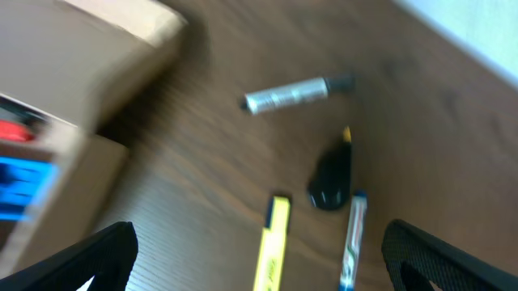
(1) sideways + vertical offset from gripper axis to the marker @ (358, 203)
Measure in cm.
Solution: Right: 11.2 cm, then down: 10.9 cm.
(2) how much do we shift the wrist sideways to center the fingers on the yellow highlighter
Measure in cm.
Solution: Right: 1.4 cm.
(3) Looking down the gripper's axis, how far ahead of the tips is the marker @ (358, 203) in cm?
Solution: 16.6 cm.
